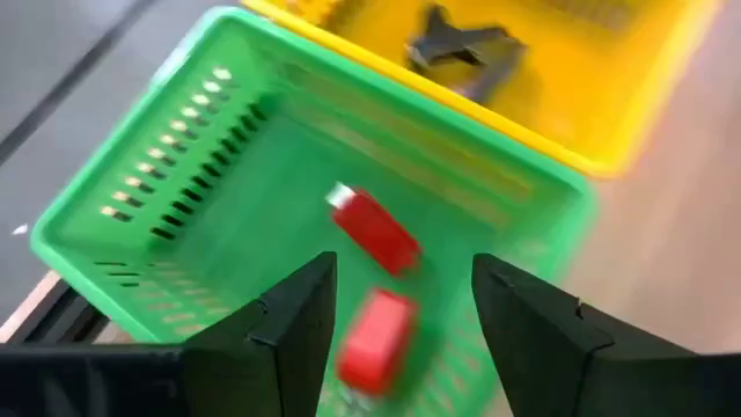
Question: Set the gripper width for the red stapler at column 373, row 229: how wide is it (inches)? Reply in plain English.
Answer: The true width of the red stapler at column 373, row 229 is 0.7 inches.

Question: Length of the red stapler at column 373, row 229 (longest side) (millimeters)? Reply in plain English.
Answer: Physically, the red stapler at column 373, row 229 is about 41 millimeters in length.

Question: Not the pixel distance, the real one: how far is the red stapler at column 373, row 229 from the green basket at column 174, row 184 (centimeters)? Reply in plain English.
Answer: From the red stapler at column 373, row 229 to the green basket at column 174, row 184 it is 8.9 centimeters.

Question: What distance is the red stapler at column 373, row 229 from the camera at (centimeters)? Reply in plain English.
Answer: Measured from the camera, the red stapler at column 373, row 229 is 14.9 centimeters away.

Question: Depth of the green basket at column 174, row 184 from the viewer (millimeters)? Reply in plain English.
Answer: The green basket at column 174, row 184 lies at roughly 161 millimeters from the camera.

